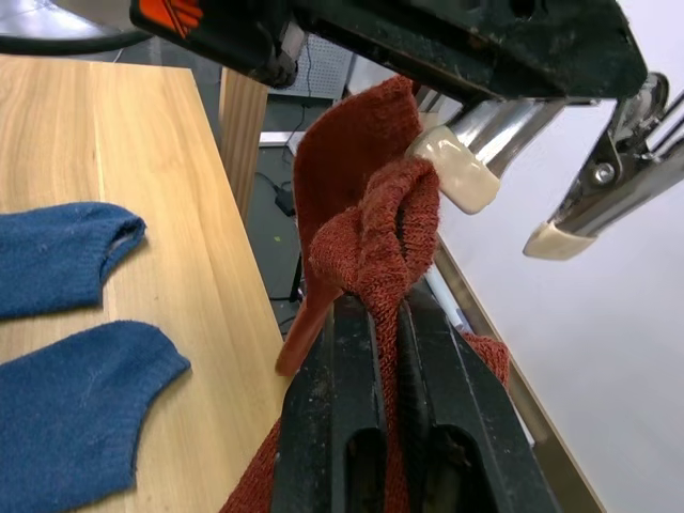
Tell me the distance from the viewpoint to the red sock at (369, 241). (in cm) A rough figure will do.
9
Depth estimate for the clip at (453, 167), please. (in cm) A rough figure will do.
9
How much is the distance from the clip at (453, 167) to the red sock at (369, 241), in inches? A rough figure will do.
1
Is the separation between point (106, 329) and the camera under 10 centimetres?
no
